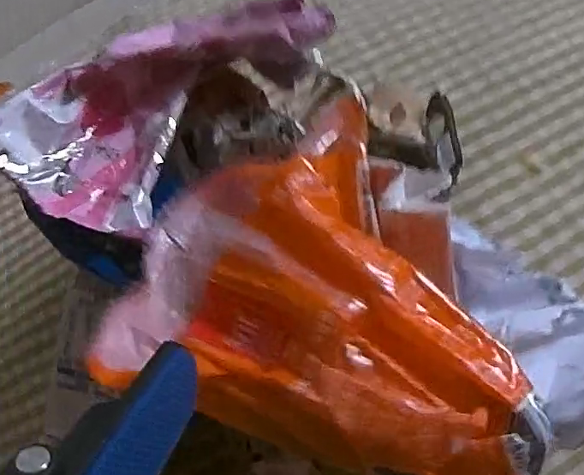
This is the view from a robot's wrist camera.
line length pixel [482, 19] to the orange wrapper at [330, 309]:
22.4 cm
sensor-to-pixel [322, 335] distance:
12.4 cm
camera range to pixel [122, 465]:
8.1 cm
